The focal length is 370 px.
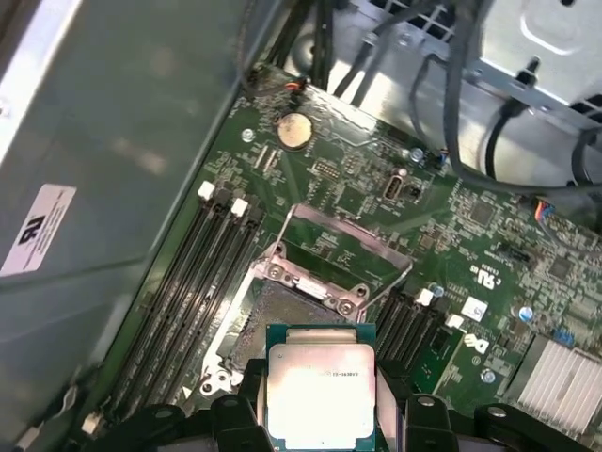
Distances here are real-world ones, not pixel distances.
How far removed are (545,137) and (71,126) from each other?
262mm

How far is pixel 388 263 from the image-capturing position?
224mm

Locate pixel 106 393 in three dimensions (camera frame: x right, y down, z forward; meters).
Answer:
(-0.117, 0.098, 0.223)

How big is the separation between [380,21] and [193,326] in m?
0.224

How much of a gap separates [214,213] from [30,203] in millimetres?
118

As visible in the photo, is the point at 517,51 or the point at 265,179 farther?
the point at 265,179

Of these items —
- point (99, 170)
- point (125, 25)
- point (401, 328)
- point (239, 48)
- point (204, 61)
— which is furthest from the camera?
point (401, 328)

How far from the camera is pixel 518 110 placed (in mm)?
227

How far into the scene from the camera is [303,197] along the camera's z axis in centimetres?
22.4

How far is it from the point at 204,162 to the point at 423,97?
14.4 centimetres

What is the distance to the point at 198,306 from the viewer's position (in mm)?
222

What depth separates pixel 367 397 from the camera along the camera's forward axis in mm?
149

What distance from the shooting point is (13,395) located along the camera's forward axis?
0.150m

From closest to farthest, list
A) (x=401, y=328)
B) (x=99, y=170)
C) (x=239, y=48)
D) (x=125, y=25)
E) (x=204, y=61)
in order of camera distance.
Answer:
(x=125, y=25) < (x=99, y=170) < (x=204, y=61) < (x=239, y=48) < (x=401, y=328)

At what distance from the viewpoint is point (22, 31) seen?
7.4cm

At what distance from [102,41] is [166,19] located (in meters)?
0.032

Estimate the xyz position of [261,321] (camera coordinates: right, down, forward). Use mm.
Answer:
(-22, 54, 222)

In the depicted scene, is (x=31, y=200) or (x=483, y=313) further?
(x=483, y=313)

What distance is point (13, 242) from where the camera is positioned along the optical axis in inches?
4.12

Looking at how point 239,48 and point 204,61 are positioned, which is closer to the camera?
point 204,61

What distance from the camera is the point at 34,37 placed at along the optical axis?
0.243 feet

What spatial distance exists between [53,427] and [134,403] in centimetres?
4.1

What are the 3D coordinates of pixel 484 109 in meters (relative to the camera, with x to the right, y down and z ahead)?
(0.119, -0.078, 0.237)
